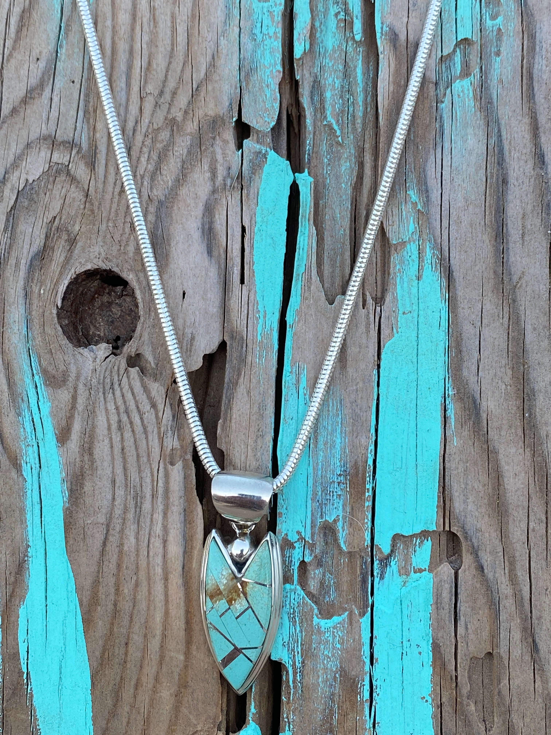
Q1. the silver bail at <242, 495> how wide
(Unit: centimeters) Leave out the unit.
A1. 1.2

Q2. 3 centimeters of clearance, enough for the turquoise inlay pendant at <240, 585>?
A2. Yes

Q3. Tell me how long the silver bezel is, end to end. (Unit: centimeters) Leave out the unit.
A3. 3.2

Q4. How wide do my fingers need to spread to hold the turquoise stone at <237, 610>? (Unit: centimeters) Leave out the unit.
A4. 1.3

